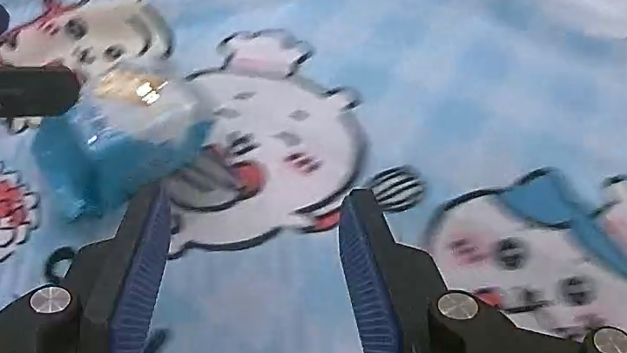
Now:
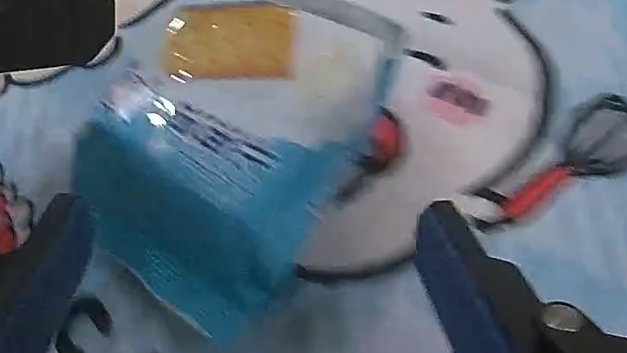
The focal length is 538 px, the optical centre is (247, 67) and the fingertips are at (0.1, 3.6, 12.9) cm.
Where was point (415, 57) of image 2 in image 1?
[281, 138]
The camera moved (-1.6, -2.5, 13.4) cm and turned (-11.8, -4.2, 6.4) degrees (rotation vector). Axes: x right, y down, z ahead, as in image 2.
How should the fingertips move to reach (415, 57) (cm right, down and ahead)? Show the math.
In image 1: (281, 138)
Lens distortion: small
Without the rotation = (281, 138) rotated by (11.8, 4.2, -6.4) degrees = (322, 21)
Shift in x = 322 - 415 = -93 px
Pixels from centre = 322 - 247 = 75 px
Depth = (focal length × move right - pixels from centre × move ahead) / shift = (538 × (-1.6) - 75 × 13.4) / (-93) = (-860.8 - 1005) / (-93) = -1865.8 / (-93) = 20.1 cm
Right of the camera ≈ 6.5 cm
Down from the camera ≈ -0.4 cm
From the fingertips = (right, down, depth) - fingertips = (6.5, -0.4, 20.1) - (0.1, 3.6, 12.9) = (6.4, -4.0, 7.2) cm
Is that point where the fingertips would close? no
